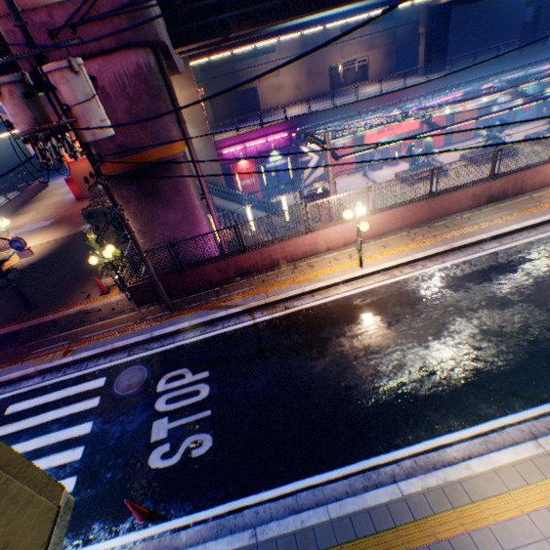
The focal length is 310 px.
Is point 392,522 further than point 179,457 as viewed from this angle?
No

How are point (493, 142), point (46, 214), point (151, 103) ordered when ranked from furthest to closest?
1. point (493, 142)
2. point (46, 214)
3. point (151, 103)

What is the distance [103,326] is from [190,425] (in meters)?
6.13

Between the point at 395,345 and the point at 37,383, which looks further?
the point at 37,383

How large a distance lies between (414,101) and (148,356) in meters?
31.0

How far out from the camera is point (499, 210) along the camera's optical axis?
12658 mm

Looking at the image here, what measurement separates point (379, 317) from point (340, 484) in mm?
4792

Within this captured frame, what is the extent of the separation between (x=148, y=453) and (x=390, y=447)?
5.63 m

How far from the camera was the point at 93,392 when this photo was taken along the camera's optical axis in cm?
940

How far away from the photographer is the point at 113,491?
688 cm

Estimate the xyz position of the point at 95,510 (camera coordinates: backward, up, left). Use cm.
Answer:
(-664, -516, 394)

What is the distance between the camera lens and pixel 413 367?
8003 mm

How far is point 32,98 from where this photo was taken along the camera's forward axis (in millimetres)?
6727

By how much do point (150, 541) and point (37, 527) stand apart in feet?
16.9

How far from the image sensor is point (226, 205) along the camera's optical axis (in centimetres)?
2565

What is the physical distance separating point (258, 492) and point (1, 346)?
1188cm

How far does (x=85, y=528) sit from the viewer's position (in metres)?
6.38

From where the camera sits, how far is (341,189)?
109 ft

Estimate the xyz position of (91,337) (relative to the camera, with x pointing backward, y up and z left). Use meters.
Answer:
(-11.28, -2.32, 6.80)

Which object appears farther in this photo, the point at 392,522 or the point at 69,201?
the point at 69,201

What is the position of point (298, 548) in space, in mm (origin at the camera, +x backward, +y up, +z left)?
(-5357, -4725, -398)

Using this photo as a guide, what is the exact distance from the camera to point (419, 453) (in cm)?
640

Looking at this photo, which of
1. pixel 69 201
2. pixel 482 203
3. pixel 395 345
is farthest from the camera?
pixel 69 201
